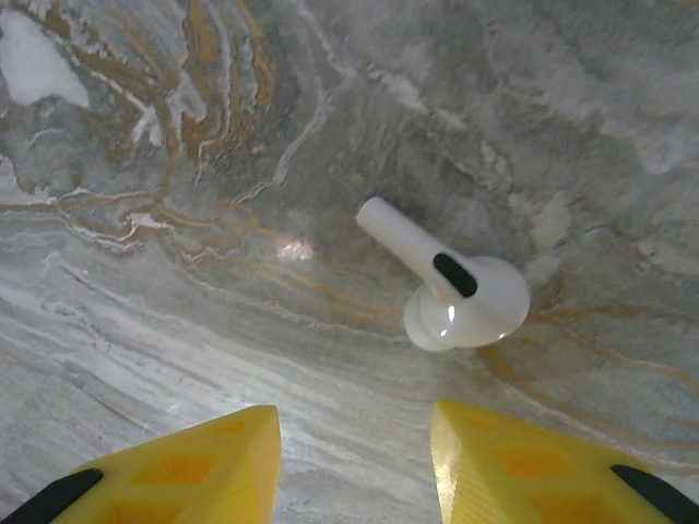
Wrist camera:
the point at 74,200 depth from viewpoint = 10.2 cm
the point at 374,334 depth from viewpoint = 9.4 cm
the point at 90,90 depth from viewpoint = 8.5 cm
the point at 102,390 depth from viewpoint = 14.4 cm
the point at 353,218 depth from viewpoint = 8.1 cm
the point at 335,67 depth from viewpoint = 6.8 cm
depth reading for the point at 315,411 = 11.3 cm
